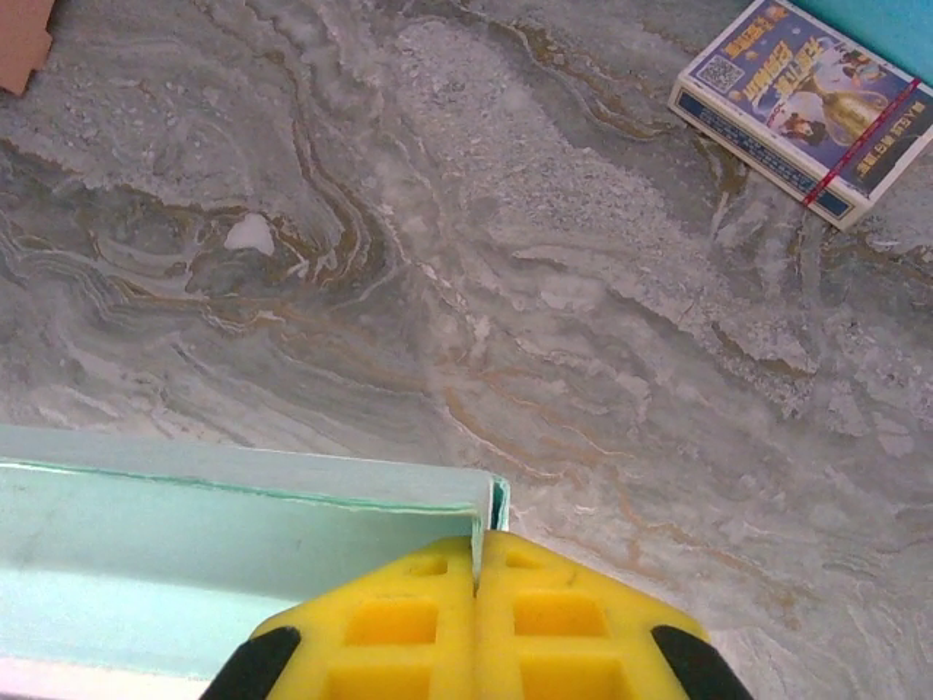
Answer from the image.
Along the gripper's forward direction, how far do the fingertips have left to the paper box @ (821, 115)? 16.4cm
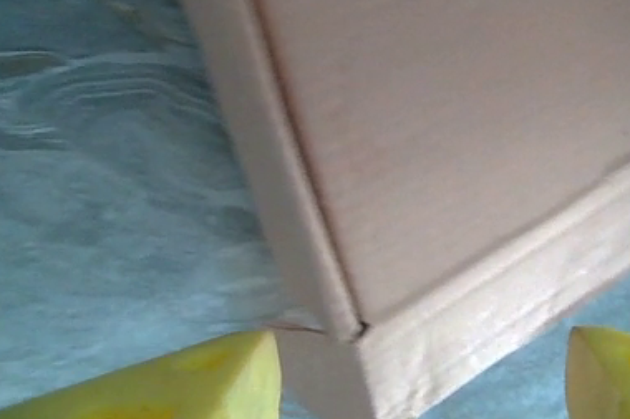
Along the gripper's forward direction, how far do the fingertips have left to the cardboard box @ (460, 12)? 7.3cm
